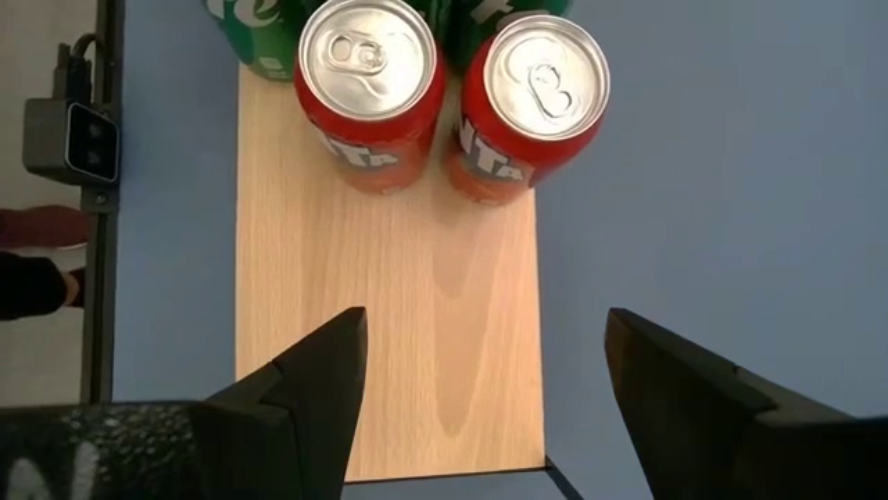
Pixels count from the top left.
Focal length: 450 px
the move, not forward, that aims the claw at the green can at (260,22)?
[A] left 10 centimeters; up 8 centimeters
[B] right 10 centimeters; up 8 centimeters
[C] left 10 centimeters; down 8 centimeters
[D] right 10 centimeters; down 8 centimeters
A

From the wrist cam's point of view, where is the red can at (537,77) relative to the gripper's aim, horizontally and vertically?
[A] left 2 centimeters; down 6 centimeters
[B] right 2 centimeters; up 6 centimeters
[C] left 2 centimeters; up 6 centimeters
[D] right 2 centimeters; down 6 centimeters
B

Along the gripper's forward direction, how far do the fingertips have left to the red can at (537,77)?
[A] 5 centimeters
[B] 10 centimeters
B

